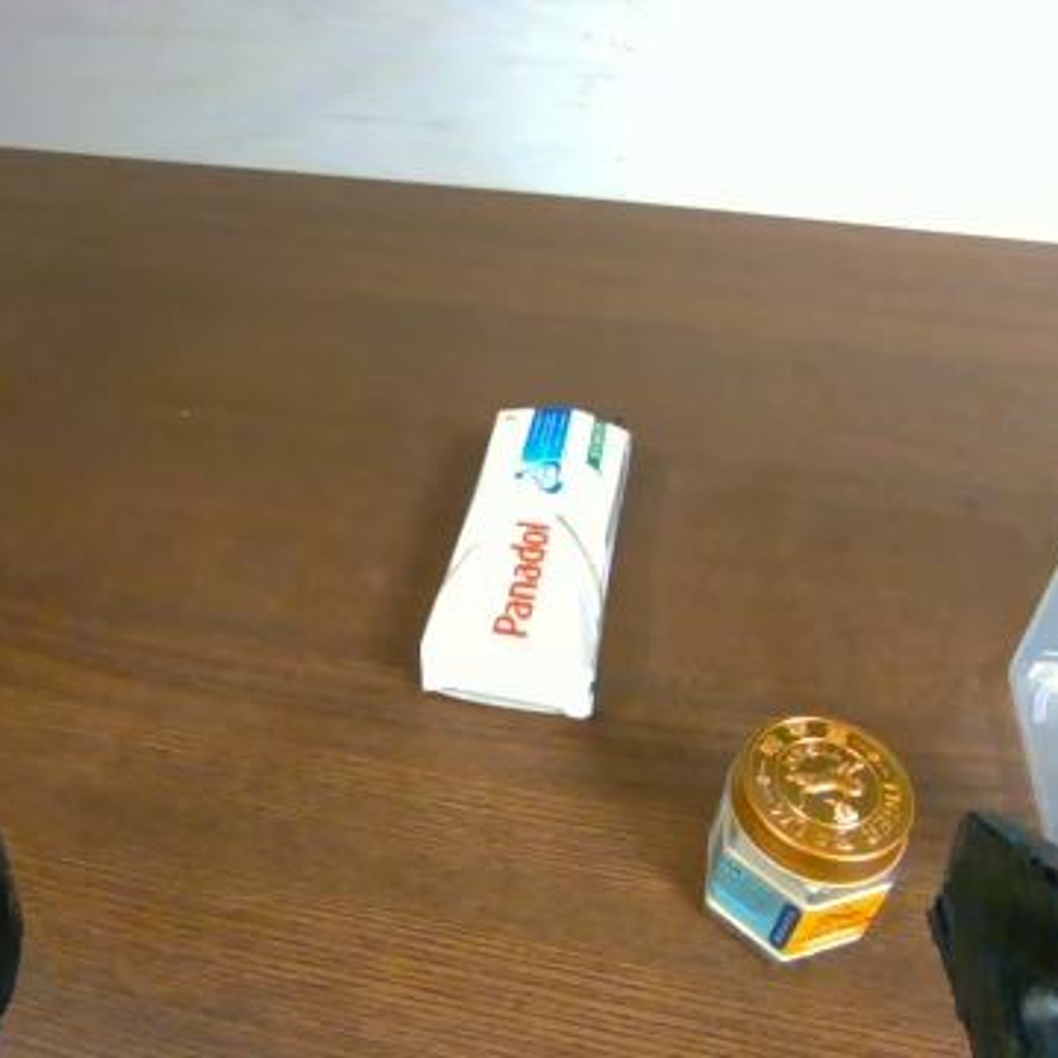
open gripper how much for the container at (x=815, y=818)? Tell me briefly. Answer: Close to 3.9cm.
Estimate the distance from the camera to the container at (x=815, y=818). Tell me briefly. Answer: 20.9cm, roughly.
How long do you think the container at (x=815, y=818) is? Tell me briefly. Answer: Estimated 6.0cm.
